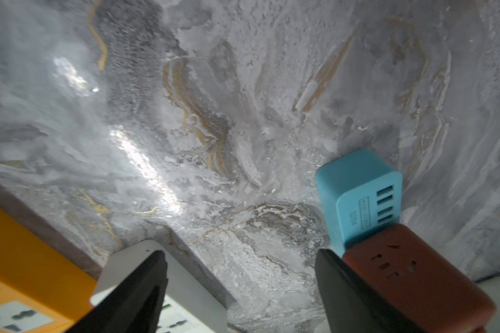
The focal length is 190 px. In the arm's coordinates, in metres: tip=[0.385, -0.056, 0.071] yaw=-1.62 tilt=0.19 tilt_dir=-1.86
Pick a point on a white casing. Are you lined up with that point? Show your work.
White casing: pixel (194, 307)
Where the gripper would land: (229, 186)
Error right in the image ≈ -0.041 m
Error up in the image ≈ -0.114 m
Image right, in the arm's axes = (cos(yaw), sin(yaw)) = (cos(-1.62), sin(-1.62)) = (-0.049, -0.999)
Image up, in the arm's axes = (-sin(yaw), cos(yaw)) = (0.999, -0.049)
Move = error right · image right + error up · image up = -0.041 · (-0.049, -0.999) + (-0.114) · (0.999, -0.049) = (-0.112, 0.047) m
Goal = tip + move = (0.385, -0.056) + (-0.112, 0.047) = (0.273, -0.009) m
Distance to move = √((-0.112)² + 0.047²) = 0.121 m
Lined up (within 0.02 m)? 0.121 ≥ 0.02, so no
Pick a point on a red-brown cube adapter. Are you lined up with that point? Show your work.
Red-brown cube adapter: pixel (394, 260)
Where the gripper would land: (229, 186)
Error right in the image ≈ 0.109 m
Error up in the image ≈ -0.034 m
Image right, in the arm's axes = (cos(yaw), sin(yaw)) = (cos(-1.62), sin(-1.62)) = (-0.049, -0.999)
Image up, in the arm's axes = (-sin(yaw), cos(yaw)) = (0.999, -0.049)
Move = error right · image right + error up · image up = 0.109 · (-0.049, -0.999) + (-0.034) · (0.999, -0.049) = (-0.039, -0.107) m
Goal = tip + move = (0.385, -0.056) + (-0.039, -0.107) = (0.346, -0.163) m
Distance to move = √((-0.039)² + (-0.107)²) = 0.114 m
Lined up (within 0.02 m)? 0.114 ≥ 0.02, so no
